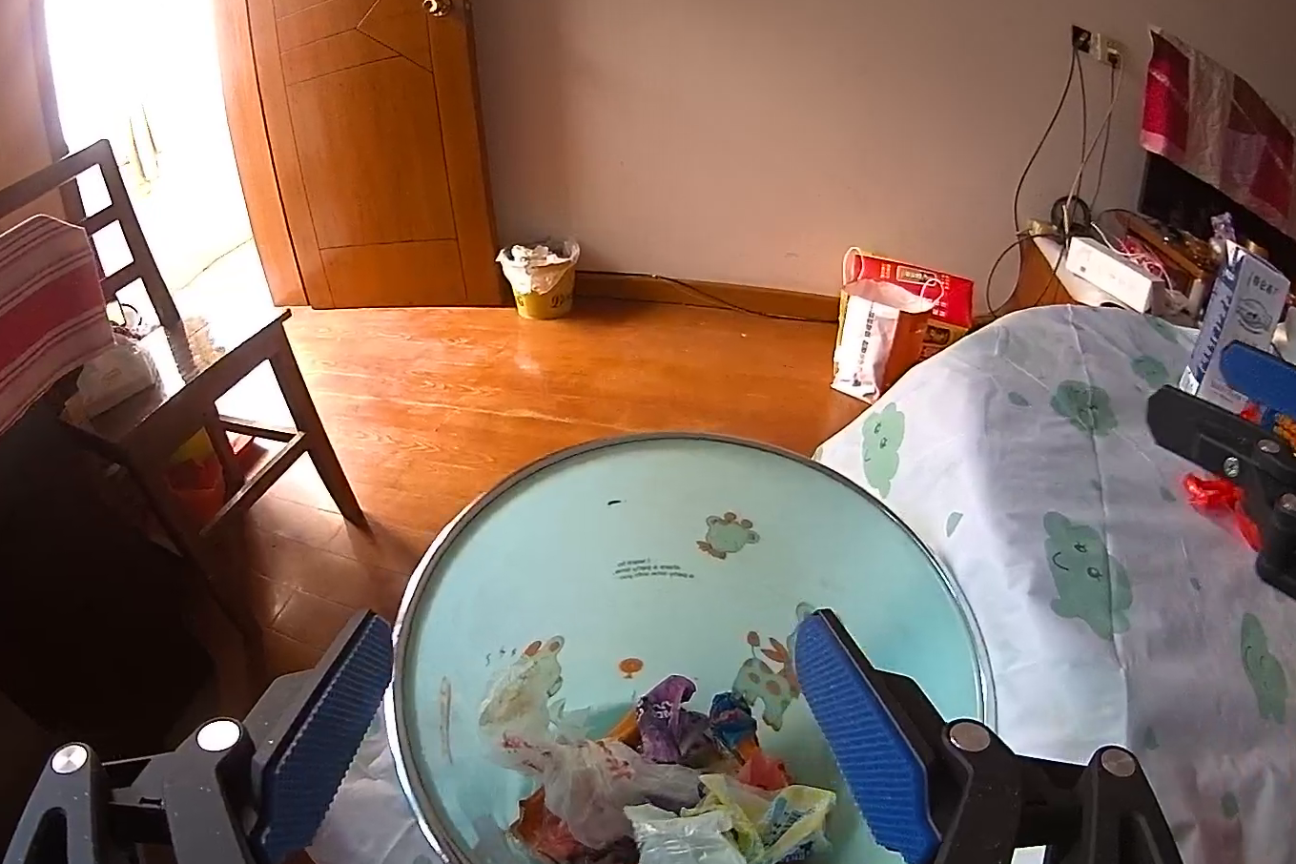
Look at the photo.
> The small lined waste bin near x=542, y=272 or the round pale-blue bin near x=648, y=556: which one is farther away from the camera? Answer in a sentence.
Comparing the round pale-blue bin near x=648, y=556 and the small lined waste bin near x=542, y=272, the more distant object is the small lined waste bin.
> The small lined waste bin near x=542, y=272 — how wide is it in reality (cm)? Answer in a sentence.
The width across the small lined waste bin near x=542, y=272 works out to 18.8 cm.
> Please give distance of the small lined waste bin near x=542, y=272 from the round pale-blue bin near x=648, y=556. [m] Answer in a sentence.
In the real scene, the small lined waste bin near x=542, y=272 and the round pale-blue bin near x=648, y=556 are separated by 1.444 m, point to point.
